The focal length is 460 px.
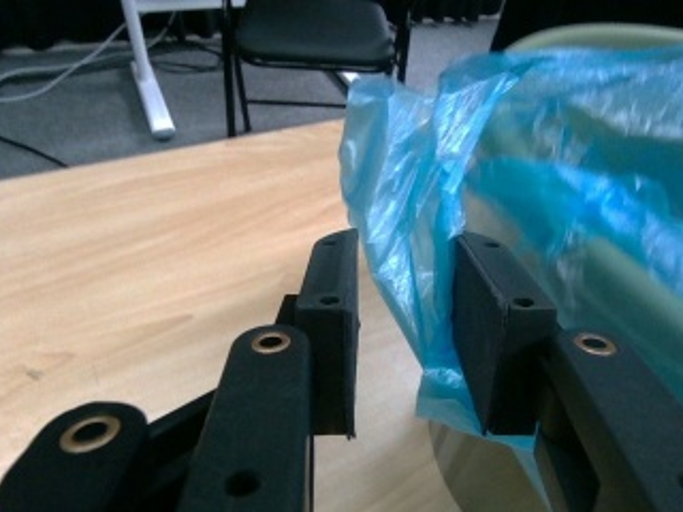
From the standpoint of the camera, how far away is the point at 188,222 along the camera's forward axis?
37.7 cm

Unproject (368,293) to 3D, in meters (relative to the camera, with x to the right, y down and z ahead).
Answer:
(0.020, 0.027, 0.340)

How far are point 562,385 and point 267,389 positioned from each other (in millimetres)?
42

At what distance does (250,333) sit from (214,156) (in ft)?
1.306

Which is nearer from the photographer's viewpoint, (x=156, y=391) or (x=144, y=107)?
(x=156, y=391)

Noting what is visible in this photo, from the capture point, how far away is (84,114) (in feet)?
5.157

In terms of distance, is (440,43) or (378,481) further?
(440,43)

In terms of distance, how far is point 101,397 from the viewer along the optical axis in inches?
10.74

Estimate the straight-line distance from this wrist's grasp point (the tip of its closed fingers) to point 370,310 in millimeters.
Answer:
219

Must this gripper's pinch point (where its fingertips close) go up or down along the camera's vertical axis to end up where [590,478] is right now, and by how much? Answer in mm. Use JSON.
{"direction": "down", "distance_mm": 23}

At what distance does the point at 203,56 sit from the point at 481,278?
6.908 ft

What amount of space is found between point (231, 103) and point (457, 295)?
3.757 feet

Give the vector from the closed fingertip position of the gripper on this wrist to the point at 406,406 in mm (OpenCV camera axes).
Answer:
(25, 84, 168)

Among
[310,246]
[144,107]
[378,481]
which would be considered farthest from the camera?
[144,107]

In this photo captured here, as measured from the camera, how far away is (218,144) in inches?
18.07

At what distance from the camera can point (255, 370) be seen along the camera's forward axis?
6.5 cm

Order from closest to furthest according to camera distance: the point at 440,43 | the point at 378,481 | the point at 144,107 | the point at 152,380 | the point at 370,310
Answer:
the point at 378,481 → the point at 152,380 → the point at 370,310 → the point at 144,107 → the point at 440,43

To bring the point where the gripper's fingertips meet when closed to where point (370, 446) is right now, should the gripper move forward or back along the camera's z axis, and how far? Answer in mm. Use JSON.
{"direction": "forward", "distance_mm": 150}

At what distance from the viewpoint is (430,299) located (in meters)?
0.103

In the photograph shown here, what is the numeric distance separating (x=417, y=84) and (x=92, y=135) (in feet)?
4.057

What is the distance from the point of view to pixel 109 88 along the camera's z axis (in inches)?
66.91

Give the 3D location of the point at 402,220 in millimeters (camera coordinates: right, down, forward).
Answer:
(15, -9, 117)

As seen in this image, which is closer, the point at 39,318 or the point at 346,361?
the point at 346,361

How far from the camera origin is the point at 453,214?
0.108m

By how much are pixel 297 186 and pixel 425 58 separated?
6.396 feet

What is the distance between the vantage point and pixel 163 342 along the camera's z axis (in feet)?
0.984

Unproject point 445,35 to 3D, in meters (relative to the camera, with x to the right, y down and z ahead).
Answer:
(0.529, -1.127, 2.333)
